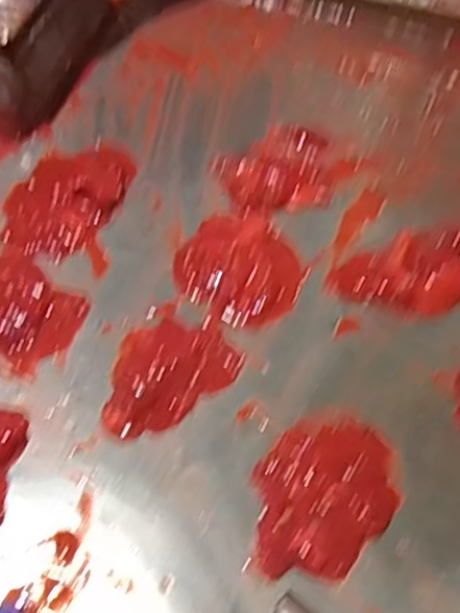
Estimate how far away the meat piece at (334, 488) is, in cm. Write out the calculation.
Edges: (324, 415), (324, 581)
Real span ≈ 15.1 cm
Apparent span = 581 − 415 = 166 px
Focal length ≈ 680 px
Depth = focal length × real span ÷ apparent span = 680 × 15.1 ÷ 166 = 61.9 cm
